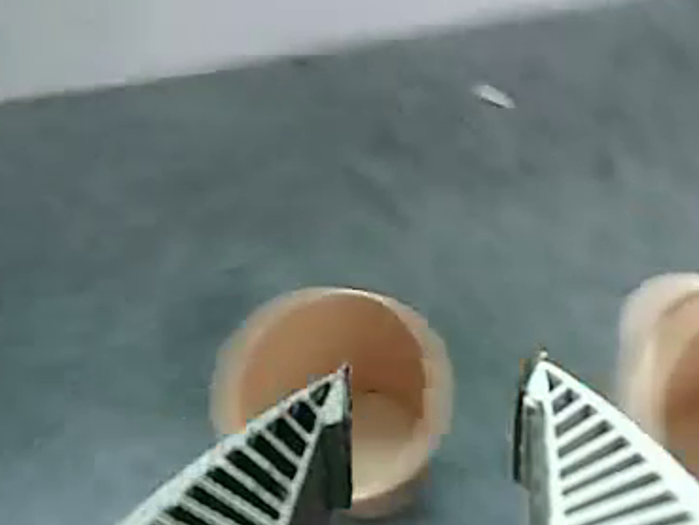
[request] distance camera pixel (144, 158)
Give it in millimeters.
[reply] 461 millimeters
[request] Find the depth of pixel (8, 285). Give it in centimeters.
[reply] 44 centimeters
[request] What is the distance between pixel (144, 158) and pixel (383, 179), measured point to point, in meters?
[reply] 0.13 meters
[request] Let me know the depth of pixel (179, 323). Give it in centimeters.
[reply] 41 centimeters
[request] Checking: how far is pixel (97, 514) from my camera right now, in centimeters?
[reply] 37 centimeters
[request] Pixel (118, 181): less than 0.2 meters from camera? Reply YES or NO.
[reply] NO
